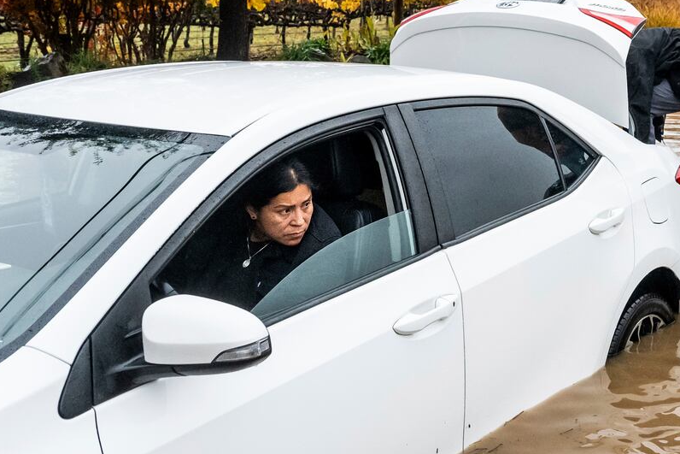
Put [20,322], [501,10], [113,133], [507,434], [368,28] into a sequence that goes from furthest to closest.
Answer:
[368,28]
[501,10]
[507,434]
[113,133]
[20,322]

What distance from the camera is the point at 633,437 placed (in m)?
4.34

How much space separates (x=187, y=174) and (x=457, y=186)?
1.09 meters

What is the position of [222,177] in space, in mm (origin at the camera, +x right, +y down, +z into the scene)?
(-303, -129, 2922)

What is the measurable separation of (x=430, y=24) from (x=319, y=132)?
10.4 feet

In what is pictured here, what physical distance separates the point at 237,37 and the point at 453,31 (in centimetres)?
975

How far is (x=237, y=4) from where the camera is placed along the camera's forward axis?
50.5 ft

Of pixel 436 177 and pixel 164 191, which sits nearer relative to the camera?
pixel 164 191

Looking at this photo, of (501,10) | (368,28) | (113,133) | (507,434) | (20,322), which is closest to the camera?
(20,322)

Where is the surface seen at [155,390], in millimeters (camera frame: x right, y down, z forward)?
(-423, 377, 2598)

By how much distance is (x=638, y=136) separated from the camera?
6.08 m

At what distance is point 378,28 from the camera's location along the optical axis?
22.7 m

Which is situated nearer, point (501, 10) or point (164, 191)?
point (164, 191)

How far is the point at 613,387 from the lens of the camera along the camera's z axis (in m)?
4.56

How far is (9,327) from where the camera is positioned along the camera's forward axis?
2540 mm

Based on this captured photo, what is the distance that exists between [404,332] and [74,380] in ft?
3.50

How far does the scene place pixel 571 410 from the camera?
4253mm

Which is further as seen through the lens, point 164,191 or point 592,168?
point 592,168

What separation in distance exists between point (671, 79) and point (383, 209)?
11.1 feet

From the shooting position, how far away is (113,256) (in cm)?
265

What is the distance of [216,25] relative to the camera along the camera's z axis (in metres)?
20.2

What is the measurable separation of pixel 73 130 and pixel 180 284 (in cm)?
71

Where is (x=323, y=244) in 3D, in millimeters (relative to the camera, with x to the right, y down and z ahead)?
(-47, 53, 3258)
